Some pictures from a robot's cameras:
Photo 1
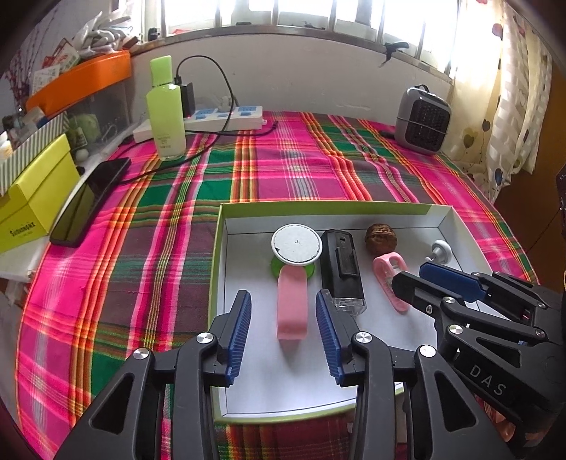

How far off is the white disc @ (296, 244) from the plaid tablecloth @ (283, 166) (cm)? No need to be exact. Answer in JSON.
{"estimate_cm": 16}

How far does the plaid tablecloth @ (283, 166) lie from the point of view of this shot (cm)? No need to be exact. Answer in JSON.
{"estimate_cm": 27}

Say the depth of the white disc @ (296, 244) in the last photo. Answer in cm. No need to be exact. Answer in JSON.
{"estimate_cm": 14}

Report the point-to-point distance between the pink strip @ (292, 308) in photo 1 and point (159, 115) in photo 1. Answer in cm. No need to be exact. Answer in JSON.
{"estimate_cm": 28}

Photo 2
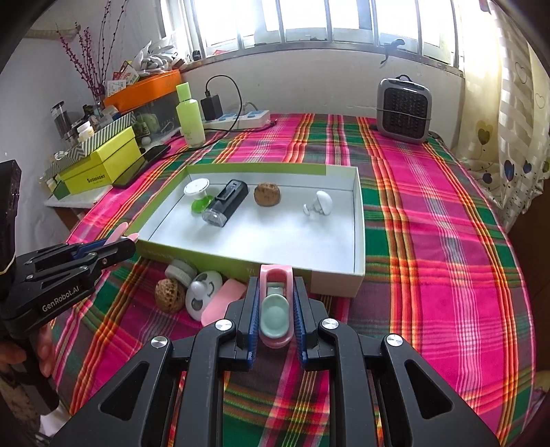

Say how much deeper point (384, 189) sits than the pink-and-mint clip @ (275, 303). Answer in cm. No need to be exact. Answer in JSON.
{"estimate_cm": 14}

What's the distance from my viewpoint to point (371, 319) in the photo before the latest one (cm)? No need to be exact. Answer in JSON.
{"estimate_cm": 14}

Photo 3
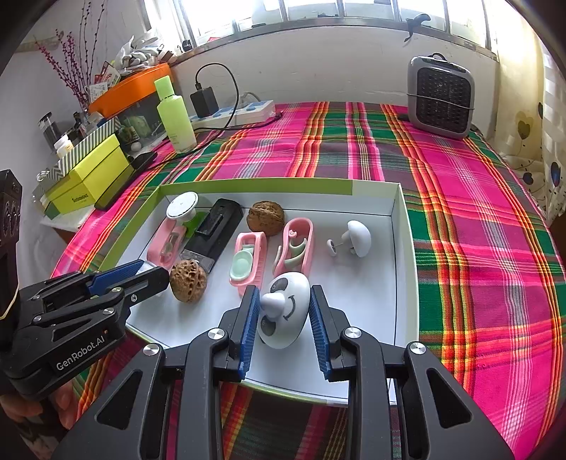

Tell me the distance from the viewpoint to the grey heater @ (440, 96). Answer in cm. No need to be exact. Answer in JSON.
{"estimate_cm": 21}

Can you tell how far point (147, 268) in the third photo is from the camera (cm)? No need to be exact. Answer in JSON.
{"estimate_cm": 15}

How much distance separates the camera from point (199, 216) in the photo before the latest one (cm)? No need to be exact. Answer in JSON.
{"estimate_cm": 26}

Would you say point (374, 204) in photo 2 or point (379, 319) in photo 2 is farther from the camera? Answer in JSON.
{"estimate": "point (374, 204) in photo 2"}

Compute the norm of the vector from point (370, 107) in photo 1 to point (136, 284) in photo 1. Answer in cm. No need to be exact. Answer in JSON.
{"estimate_cm": 66}

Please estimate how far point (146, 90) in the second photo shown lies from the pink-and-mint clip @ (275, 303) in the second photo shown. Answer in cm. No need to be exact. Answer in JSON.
{"estimate_cm": 68}

